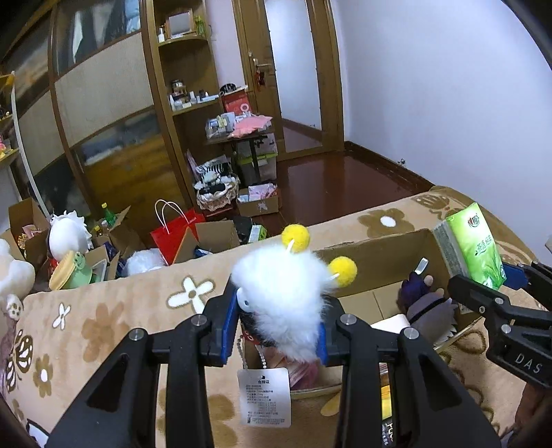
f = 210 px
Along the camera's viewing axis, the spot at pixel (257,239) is 97.5cm out.
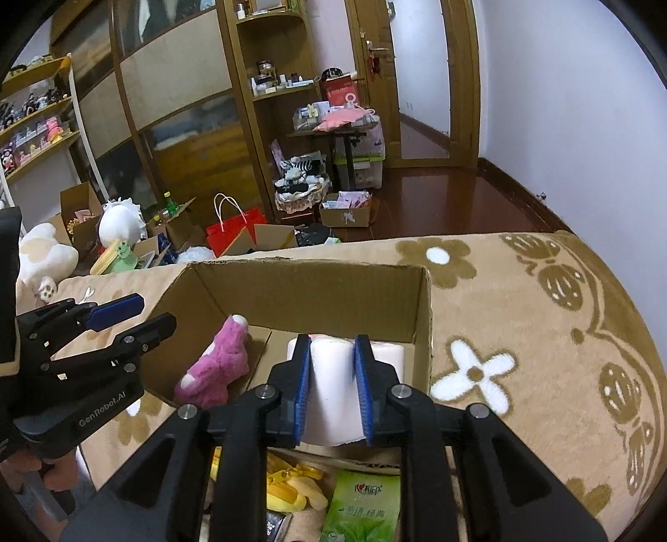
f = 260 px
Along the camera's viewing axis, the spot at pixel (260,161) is 115.0cm out.
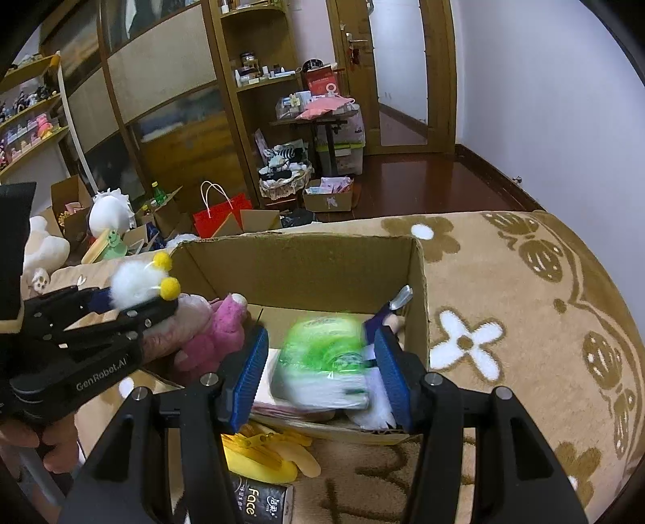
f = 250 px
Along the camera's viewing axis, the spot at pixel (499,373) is 18.0cm out.
